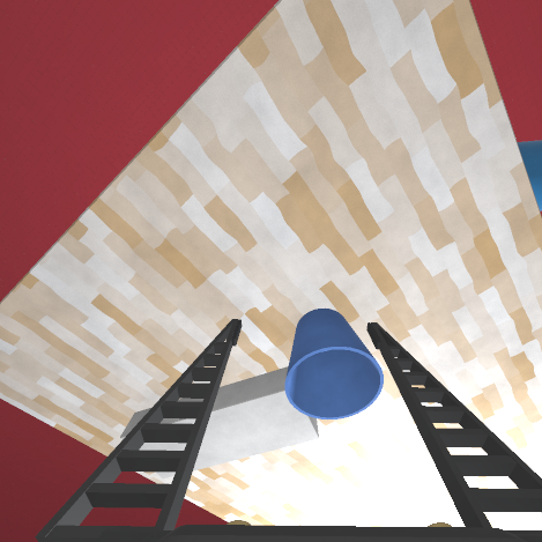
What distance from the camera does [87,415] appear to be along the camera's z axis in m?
0.36

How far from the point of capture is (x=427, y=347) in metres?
0.30

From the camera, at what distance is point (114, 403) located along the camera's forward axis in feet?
1.16

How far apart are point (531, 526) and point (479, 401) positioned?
425 mm

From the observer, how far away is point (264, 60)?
209 millimetres

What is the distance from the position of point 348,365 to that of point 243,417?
142 millimetres

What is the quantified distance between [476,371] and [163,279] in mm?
397

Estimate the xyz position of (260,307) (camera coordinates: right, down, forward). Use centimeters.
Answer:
(-0.9, 4.4, 28.7)

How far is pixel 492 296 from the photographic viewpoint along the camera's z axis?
0.876 ft

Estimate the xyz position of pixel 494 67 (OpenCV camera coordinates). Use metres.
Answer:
(0.693, -0.619, 0.799)

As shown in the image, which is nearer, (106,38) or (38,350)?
(38,350)

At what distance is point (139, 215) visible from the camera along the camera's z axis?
0.26 meters

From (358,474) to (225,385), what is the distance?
28.5cm

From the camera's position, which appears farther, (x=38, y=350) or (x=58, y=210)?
(x=58, y=210)

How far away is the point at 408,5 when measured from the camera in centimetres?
19.2

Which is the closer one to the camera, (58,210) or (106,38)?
(106,38)

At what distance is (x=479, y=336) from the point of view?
287 mm
